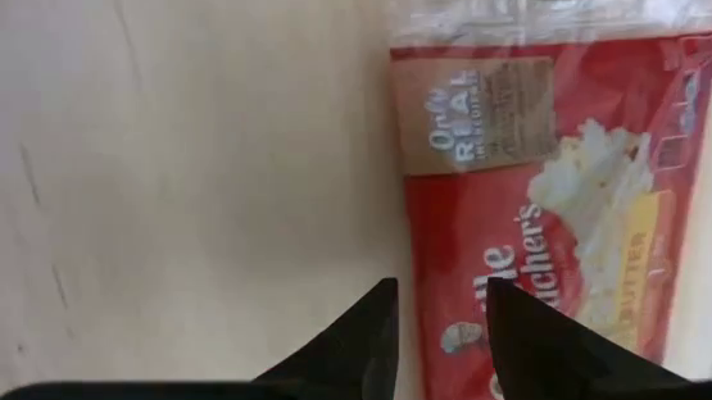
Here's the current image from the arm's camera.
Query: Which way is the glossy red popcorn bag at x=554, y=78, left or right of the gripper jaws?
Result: right
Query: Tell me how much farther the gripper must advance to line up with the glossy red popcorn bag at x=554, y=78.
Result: approximately 2.7 centimeters
